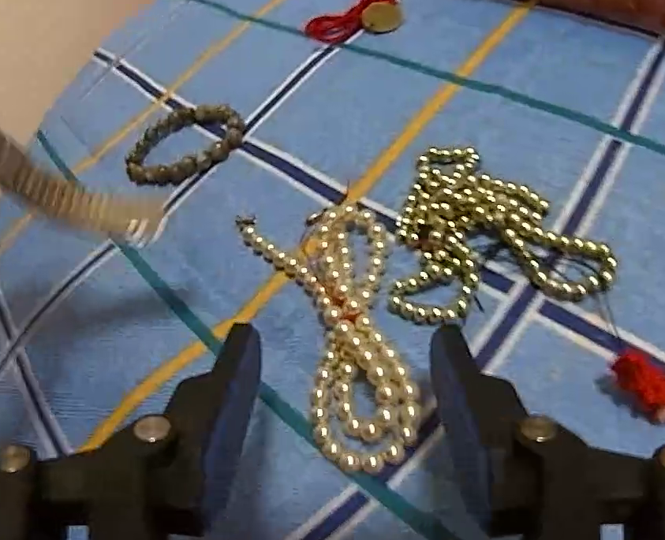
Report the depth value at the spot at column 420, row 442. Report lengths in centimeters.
13.6 centimeters.
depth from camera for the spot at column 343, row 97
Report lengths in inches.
8.7 inches.
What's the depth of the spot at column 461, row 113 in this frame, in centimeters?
19.3 centimeters.
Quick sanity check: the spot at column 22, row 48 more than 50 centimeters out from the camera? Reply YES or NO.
YES.
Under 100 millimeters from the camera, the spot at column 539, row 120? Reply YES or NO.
NO.
